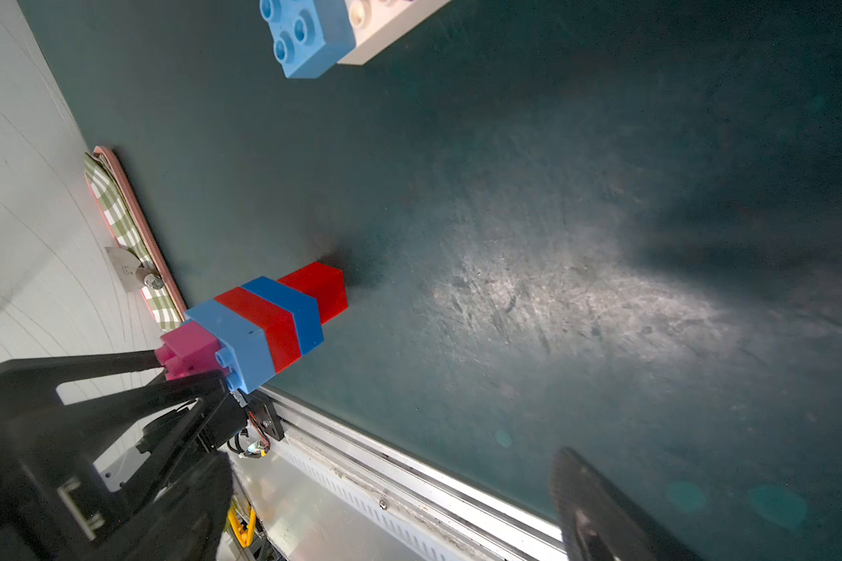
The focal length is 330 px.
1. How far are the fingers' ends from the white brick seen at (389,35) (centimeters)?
Approx. 16.6 centimetres
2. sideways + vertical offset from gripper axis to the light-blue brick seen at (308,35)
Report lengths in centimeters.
Left: 3.1 centimetres, up: 11.5 centimetres
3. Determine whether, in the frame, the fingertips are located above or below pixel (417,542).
Above
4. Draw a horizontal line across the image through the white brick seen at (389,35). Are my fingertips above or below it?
Below
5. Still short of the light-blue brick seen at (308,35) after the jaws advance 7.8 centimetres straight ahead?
Yes
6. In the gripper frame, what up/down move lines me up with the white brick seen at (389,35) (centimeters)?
Up: 11.7 centimetres
